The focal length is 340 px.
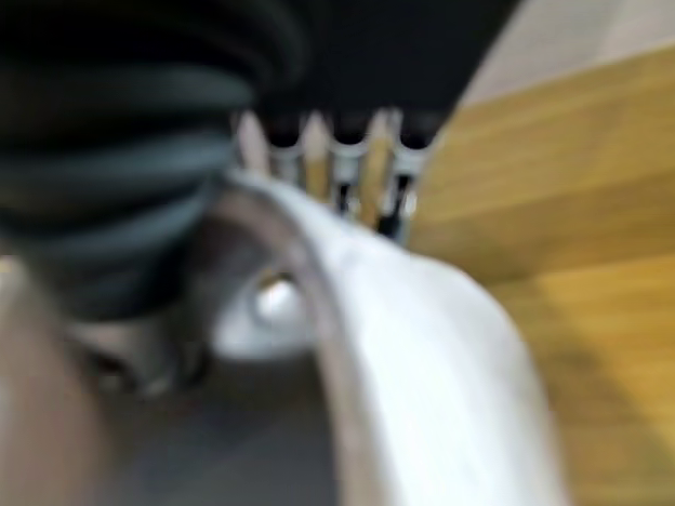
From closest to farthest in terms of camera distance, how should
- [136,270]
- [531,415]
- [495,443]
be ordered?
[136,270], [495,443], [531,415]

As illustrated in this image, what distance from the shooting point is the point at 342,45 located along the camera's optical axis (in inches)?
2.50

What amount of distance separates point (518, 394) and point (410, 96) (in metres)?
0.095

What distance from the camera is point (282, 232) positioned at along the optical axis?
2.85 inches

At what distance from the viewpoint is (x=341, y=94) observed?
0.245 ft

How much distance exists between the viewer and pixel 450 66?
0.075m

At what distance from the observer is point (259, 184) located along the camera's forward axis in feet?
0.255

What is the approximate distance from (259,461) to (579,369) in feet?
0.403

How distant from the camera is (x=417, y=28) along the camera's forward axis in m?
0.066

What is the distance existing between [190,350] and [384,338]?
0.212 feet

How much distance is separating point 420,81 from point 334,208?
0.066m

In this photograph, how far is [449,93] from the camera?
8.2 cm

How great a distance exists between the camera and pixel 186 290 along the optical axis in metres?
0.082

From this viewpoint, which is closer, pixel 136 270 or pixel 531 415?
pixel 136 270

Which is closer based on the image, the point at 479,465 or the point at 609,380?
the point at 479,465

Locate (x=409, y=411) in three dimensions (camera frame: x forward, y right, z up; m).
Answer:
(0.064, 0.014, -0.030)

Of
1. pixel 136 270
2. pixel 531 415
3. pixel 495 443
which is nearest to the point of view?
pixel 136 270

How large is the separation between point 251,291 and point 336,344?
6.9 cm

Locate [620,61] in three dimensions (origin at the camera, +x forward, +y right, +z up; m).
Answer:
(0.154, 0.122, 0.083)

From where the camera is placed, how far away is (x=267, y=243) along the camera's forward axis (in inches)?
2.97

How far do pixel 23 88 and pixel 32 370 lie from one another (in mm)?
92

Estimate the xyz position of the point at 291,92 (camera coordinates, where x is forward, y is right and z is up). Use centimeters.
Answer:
(6.9, -0.9, 3.2)
